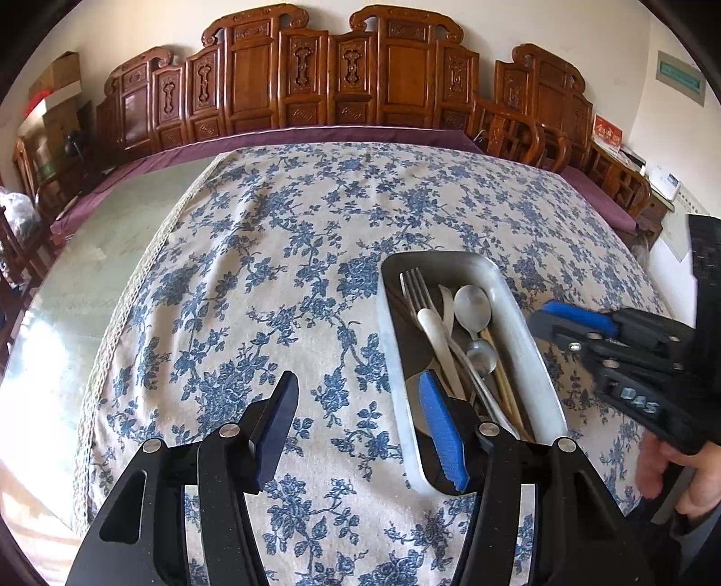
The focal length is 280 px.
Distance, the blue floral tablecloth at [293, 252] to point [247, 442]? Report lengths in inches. 11.2
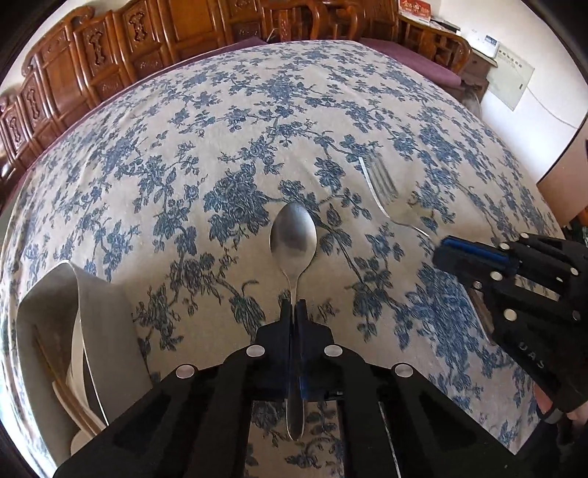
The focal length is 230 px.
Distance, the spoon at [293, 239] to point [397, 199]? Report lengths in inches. 3.6
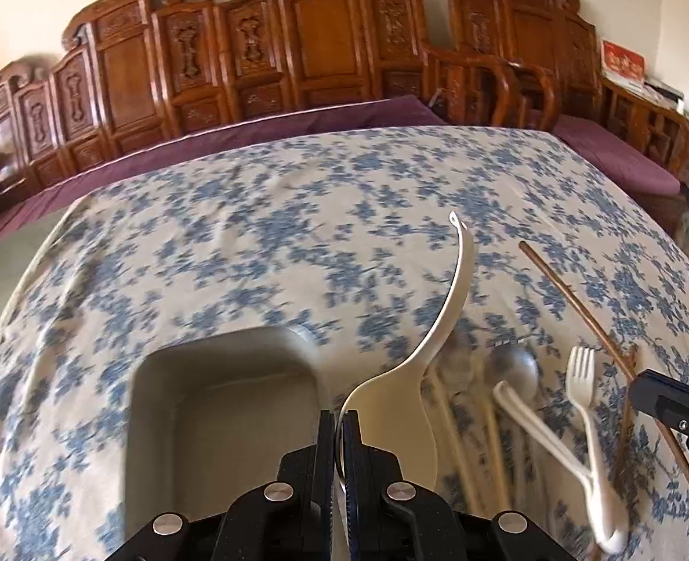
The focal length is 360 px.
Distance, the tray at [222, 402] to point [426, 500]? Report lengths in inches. 7.8
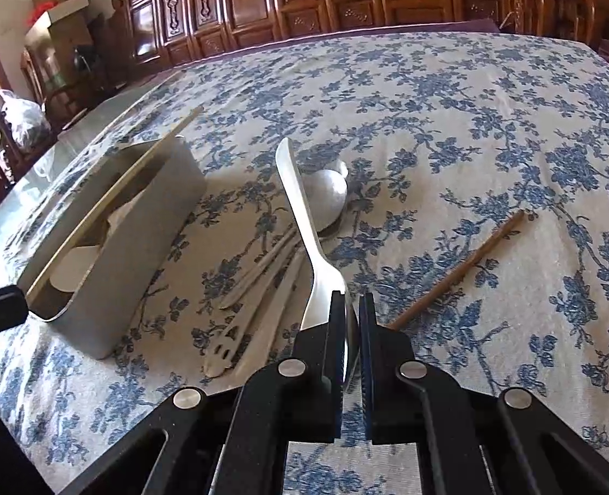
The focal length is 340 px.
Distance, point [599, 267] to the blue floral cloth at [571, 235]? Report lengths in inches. 1.2
